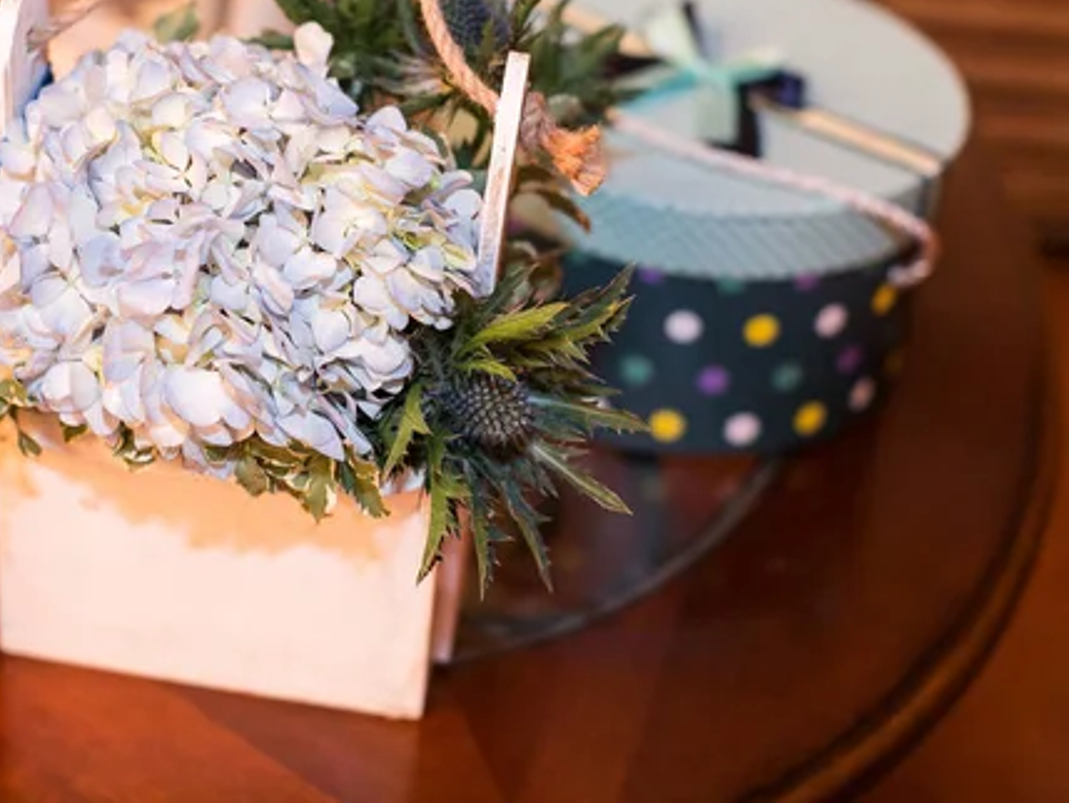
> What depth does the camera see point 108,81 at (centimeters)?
74.1
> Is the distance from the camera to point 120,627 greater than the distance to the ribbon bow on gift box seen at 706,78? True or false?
False.
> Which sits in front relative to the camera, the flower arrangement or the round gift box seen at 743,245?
flower arrangement
